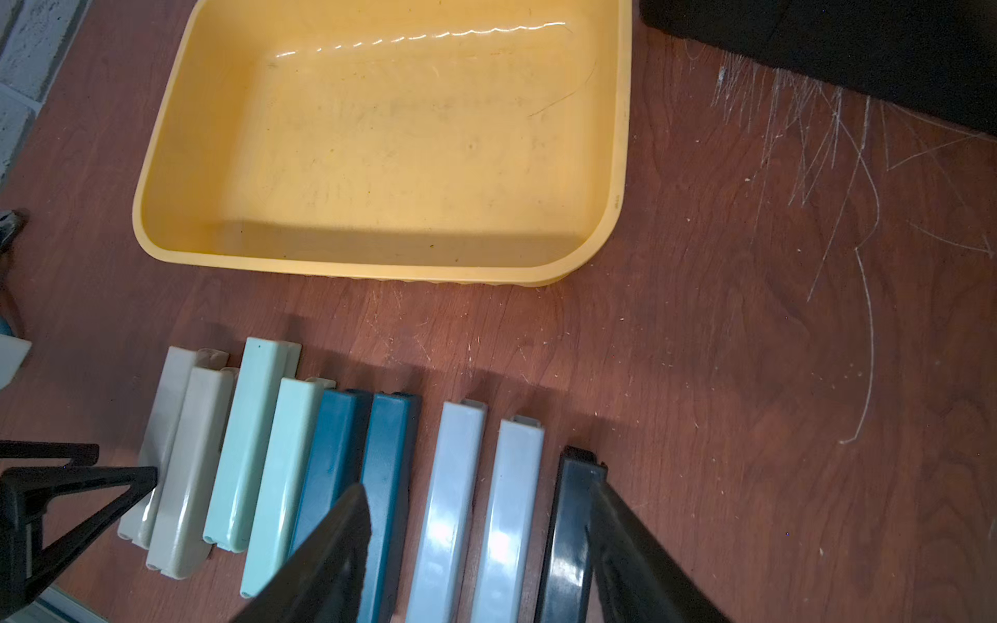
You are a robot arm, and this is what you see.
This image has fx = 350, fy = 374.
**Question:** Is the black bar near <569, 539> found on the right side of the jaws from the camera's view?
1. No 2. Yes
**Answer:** 2.

